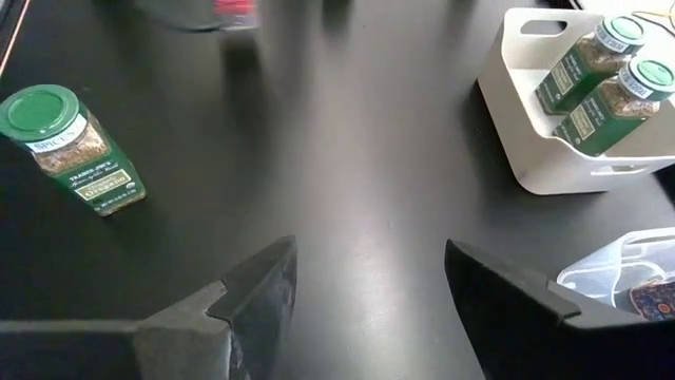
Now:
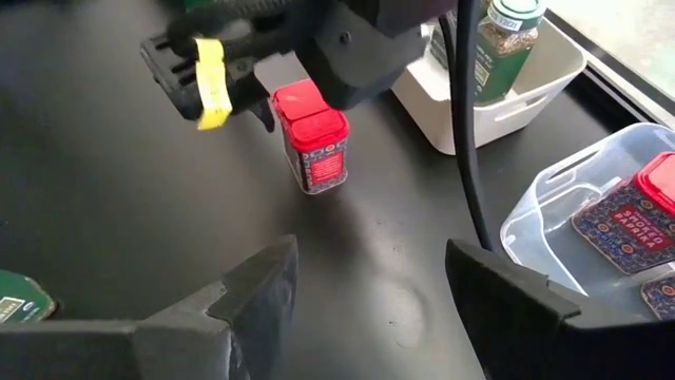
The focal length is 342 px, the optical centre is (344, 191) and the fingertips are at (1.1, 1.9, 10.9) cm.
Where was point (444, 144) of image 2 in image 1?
[531, 179]
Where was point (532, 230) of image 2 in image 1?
[601, 285]
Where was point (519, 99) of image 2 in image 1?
[622, 161]
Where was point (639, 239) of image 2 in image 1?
out of view
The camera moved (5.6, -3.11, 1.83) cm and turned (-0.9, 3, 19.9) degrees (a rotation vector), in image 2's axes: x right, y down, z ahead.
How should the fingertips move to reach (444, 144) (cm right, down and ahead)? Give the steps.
Match in image 1: (531, 179)
Lens distortion: small
Without the rotation = (531, 179) rotated by (0.9, -3, -19.9) degrees = (493, 116)
Disparity in x = 493 - 444 = 49 px
Pixels from centre = 493 - 344 = 149 px
Depth = (focal length * move right - pixels from centre * move ahead) / disparity = (342 * 5.6 - 149 * 1.83) / 49 = (1915.2 - 272.67) / 49 = 1642.53 / 49 = 33.5 cm
Right of the camera = (x - centre x) * depth / focal length = (444 - 344) * 33.5 / 342 = 9.8 cm
Down from the camera = (y - centre y) * depth / focal length = (144 - 191) * 33.5 / 342 = -4.6 cm
Offset = (right, down, depth) - fingertips = (9.8, -4.6, 33.5) - (1.1, 1.9, 10.9) = (8.7, -6.5, 22.6) cm
Between the fingers? no
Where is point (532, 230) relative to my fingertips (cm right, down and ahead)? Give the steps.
Match in image 1: (601, 285)
Lens distortion: small
Without the rotation = (601, 285) rotated by (0.9, -3, -19.9) degrees = (589, 190)
Disparity in x = 589 - 532 = 57 px
Pixels from centre = 589 - 344 = 245 px
Depth = (focal length * move right - pixels from centre * move ahead) / disparity = (342 * 5.6 - 245 * 1.83) / 57 = (1915.2 - 448.35) / 57 = 1466.85 / 57 = 25.7 cm
Right of the camera = (x - centre x) * depth / focal length = (532 - 344) * 25.7 / 342 = 14.1 cm
Down from the camera = (y - centre y) * depth / focal length = (230 - 191) * 25.7 / 342 = 2.9 cm
Offset = (right, down, depth) - fingertips = (14.1, 2.9, 25.7) - (1.1, 1.9, 10.9) = (13.0, 1.0, 14.8) cm
Between the fingers? no
